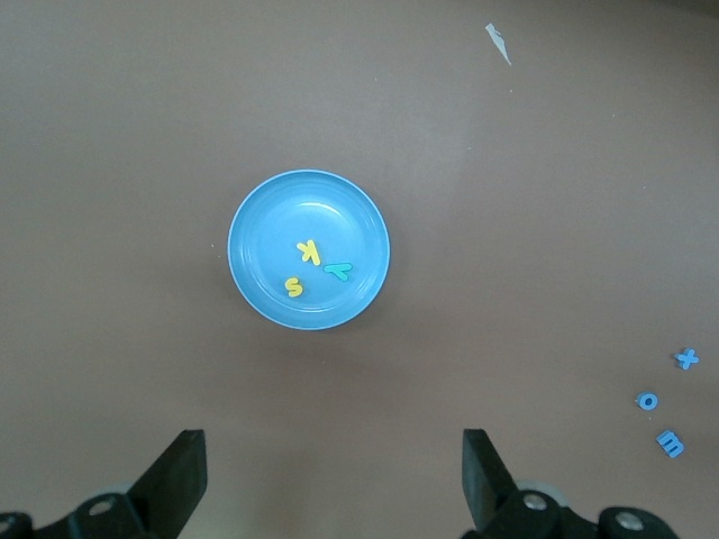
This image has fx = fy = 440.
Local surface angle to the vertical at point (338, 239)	90 degrees
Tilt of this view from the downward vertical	9 degrees
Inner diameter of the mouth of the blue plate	18.6 centimetres
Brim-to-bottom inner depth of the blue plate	2.0 centimetres
